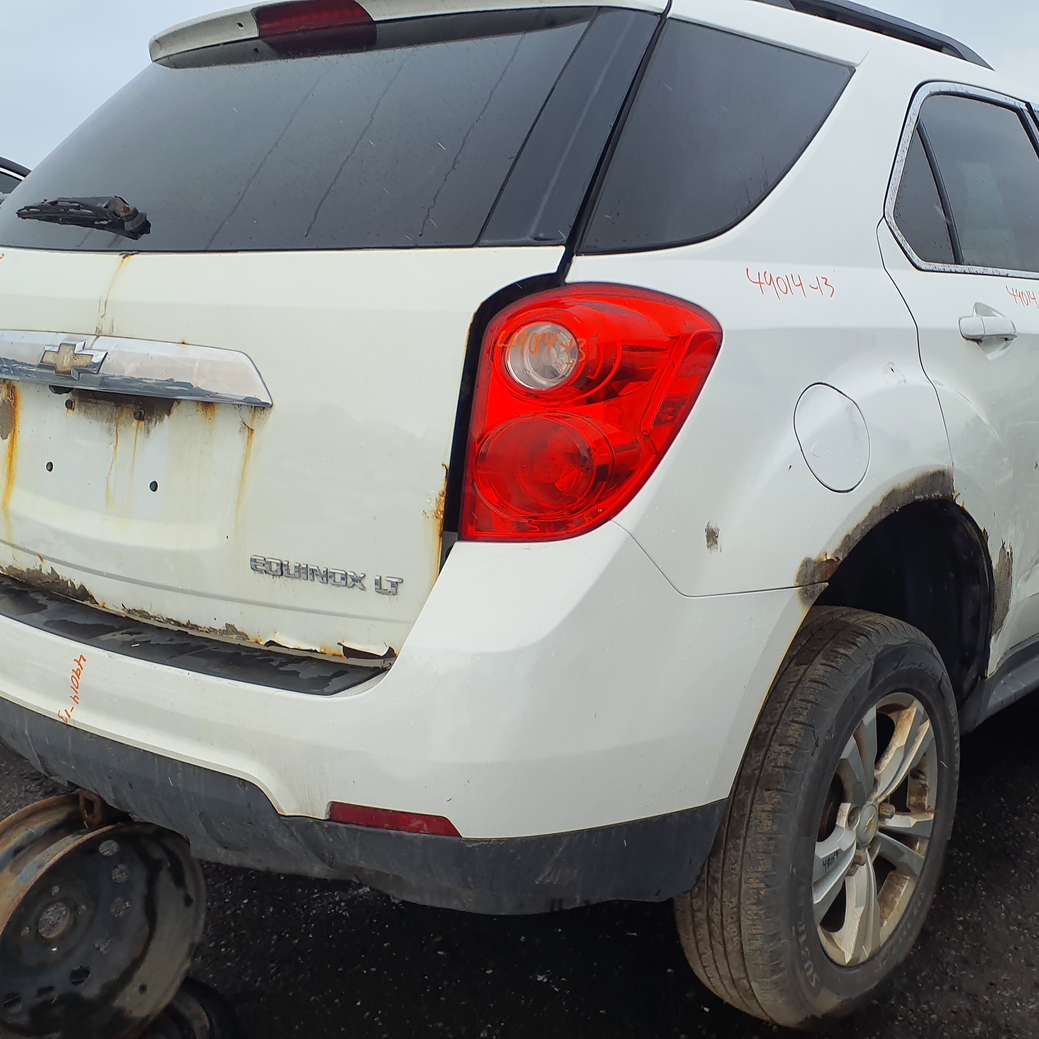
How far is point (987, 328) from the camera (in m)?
2.15
